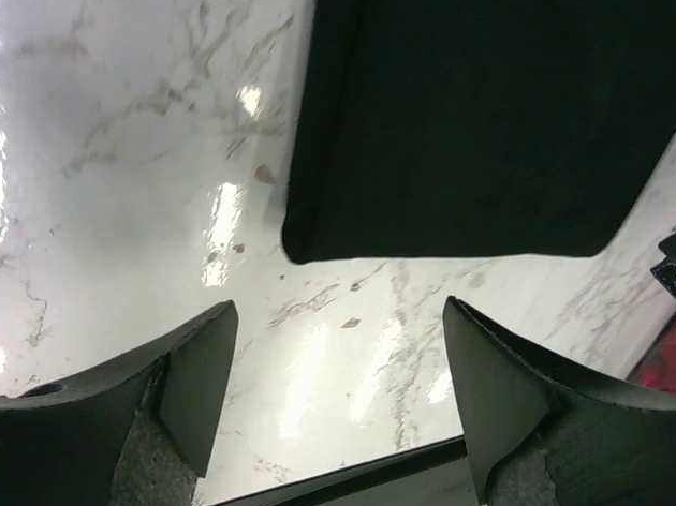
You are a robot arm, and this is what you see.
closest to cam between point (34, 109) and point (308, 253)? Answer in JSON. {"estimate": "point (34, 109)"}
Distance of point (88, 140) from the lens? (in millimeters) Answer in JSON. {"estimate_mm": 135}
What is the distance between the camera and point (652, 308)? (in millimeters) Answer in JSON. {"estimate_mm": 456}
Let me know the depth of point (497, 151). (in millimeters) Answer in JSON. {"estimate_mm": 210}
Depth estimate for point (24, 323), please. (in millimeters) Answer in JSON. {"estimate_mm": 154}
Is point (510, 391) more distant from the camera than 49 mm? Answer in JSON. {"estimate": true}
